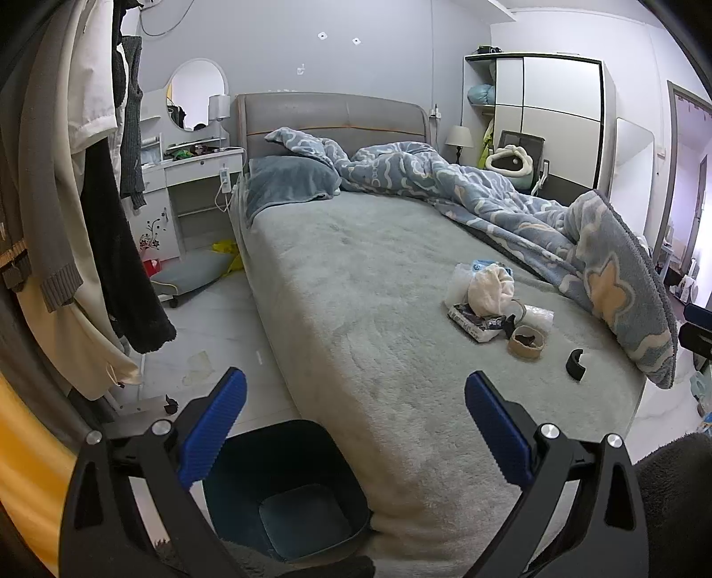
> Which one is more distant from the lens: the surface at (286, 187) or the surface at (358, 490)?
surface at (286, 187)
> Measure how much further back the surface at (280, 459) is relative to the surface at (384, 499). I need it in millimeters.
200
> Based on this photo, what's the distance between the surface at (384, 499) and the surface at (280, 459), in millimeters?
280
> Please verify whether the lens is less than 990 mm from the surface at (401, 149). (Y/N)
N.
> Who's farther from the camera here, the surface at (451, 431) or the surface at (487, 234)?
surface at (487, 234)
